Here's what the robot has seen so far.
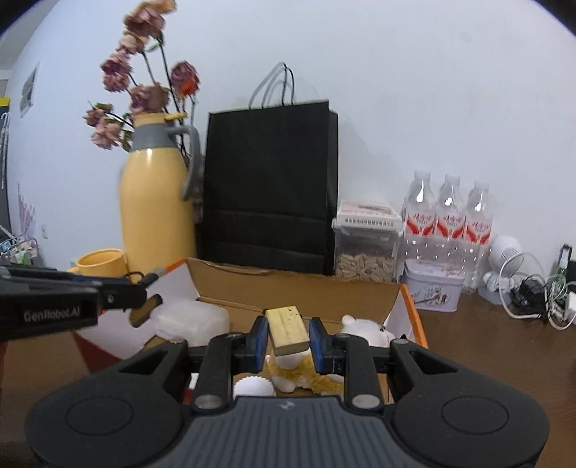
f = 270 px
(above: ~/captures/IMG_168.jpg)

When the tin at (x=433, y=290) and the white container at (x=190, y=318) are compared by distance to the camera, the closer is the white container.
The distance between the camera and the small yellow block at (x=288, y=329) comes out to 13.9 centimeters.
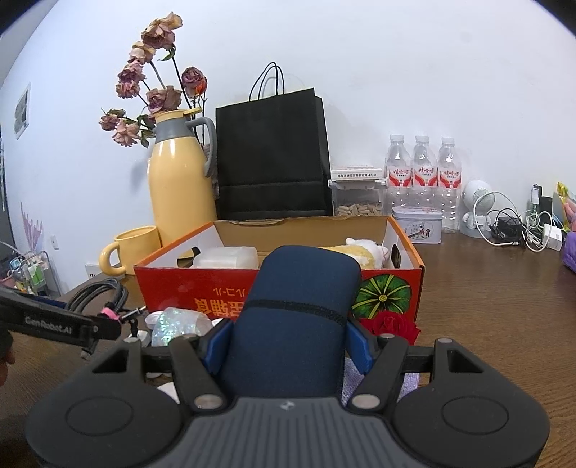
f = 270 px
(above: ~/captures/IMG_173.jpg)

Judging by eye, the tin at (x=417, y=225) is 48.1 centimeters from the camera.
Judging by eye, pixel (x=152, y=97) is 45.4 centimeters from the camera.
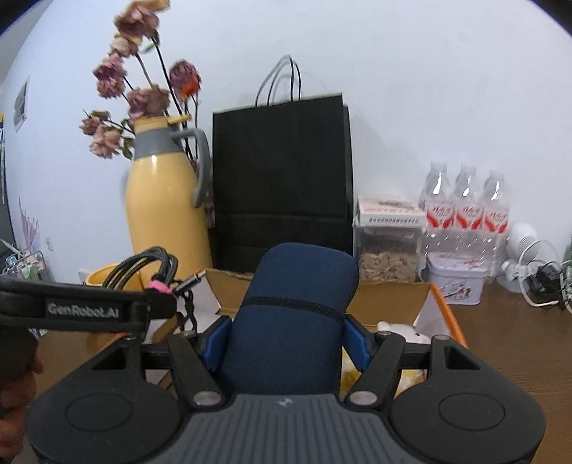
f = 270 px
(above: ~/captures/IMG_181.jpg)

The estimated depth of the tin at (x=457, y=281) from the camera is 35.7 centimeters.
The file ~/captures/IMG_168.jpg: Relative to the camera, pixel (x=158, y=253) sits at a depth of 40.7 centimeters.
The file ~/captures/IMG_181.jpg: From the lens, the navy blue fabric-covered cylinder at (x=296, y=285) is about 12.6 centimeters away.
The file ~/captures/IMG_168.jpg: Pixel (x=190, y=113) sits 57.4 centimeters from the camera.
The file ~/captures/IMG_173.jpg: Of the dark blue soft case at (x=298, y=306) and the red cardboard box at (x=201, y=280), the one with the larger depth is the red cardboard box.
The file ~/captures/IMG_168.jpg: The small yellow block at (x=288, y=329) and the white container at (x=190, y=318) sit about 19.3 centimeters from each other.
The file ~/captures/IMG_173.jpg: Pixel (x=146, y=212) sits 84.3 centimeters from the camera.
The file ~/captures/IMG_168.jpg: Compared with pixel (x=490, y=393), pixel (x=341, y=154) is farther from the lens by 45.4 centimeters.
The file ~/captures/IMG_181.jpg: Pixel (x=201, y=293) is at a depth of 36.6 centimeters.
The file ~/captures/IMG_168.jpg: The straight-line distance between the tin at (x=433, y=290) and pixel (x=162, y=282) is 41.2 centimeters.
